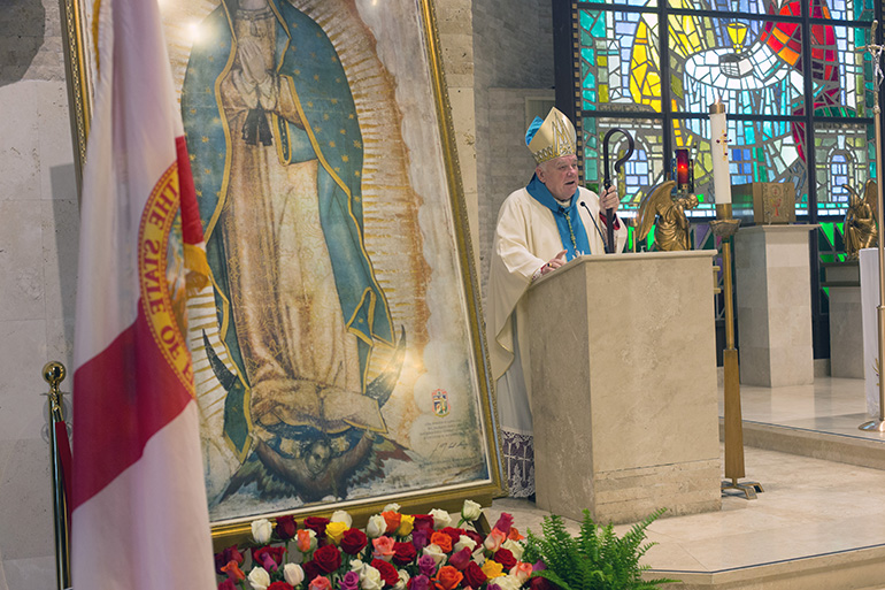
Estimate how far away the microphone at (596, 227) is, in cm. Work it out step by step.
Edge pixels: (583, 201), (610, 252)
Real size across the line of sight ≈ 30.4 cm
Size in pixels = √((610 − 583)² + (252 − 201)²) = 58 px
Focal length ≈ 850 px
Depth = focal length × real size / size in pixels = 850 × 30.4 / 58 = 445.5 cm
